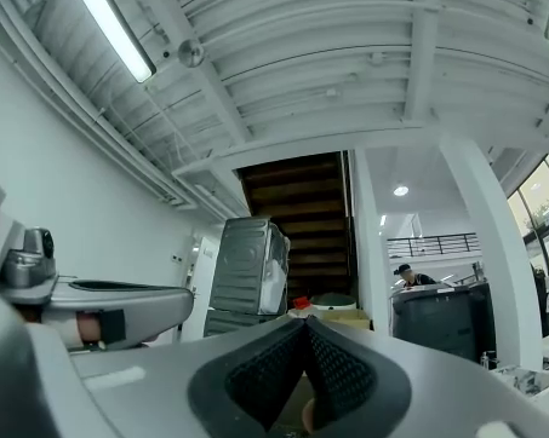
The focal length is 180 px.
Can you tell how far point [299, 222] is from the camera?
=> Looks like 2.44 metres.
Can you measure point [178, 212] to point [301, 290]?
=> That's roughly 2.37 metres.
Depth reading at point [461, 160]?
=> It's about 0.94 metres away.
Depth reading at point [170, 320]?
=> Estimated at 0.11 metres.
What is the distance between the camera and point [470, 202]?
=> 0.88 metres from the camera.
